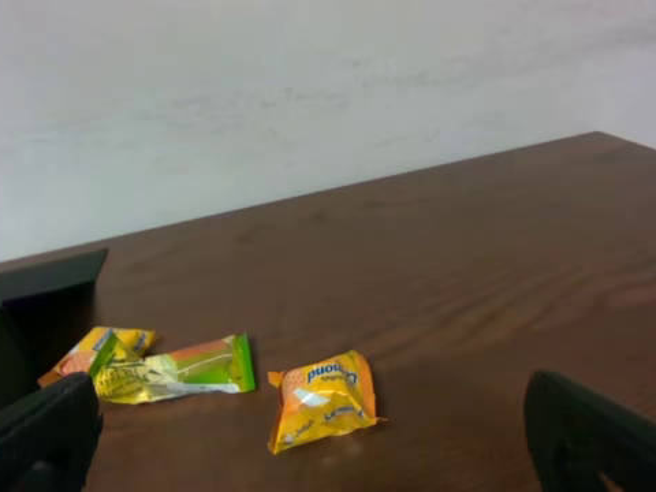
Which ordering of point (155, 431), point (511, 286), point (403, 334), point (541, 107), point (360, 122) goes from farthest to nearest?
point (541, 107) > point (360, 122) > point (511, 286) > point (403, 334) > point (155, 431)

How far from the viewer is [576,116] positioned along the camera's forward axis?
0.663m

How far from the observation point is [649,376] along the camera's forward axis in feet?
0.968

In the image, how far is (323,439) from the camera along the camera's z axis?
0.928 feet

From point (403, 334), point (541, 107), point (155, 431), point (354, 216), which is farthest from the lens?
point (541, 107)

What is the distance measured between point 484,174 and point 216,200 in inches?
14.44

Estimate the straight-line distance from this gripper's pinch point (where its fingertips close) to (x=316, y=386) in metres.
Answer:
0.182

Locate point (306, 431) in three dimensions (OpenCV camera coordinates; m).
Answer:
(-0.013, 0.113, 0.270)

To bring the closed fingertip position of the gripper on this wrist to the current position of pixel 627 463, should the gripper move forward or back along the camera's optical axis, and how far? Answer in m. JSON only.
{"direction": "back", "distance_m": 0.028}

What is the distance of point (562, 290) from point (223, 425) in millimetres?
292

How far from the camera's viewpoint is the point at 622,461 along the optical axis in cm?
6.8

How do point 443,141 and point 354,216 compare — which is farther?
point 443,141

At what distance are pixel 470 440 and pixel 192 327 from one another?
25.0cm

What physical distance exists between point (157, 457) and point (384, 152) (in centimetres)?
47.8

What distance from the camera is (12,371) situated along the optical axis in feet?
1.032

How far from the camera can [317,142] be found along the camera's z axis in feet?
1.981

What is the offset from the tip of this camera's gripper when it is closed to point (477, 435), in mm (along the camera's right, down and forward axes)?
(96, 80, 179)

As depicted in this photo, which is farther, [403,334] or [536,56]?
[536,56]

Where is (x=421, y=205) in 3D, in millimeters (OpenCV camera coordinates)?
(114, -50, 551)

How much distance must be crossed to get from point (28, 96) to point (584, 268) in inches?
24.60

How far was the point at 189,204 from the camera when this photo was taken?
0.604 metres

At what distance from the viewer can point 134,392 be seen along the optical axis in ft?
1.046

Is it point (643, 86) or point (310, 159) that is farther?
point (643, 86)

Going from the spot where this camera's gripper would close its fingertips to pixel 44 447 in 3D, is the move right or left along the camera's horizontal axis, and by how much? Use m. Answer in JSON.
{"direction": "left", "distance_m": 0.047}

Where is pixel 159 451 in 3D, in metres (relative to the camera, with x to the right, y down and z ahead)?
(-0.113, 0.137, 0.289)

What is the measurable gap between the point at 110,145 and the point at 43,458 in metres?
0.547

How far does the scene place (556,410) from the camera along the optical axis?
0.281 feet
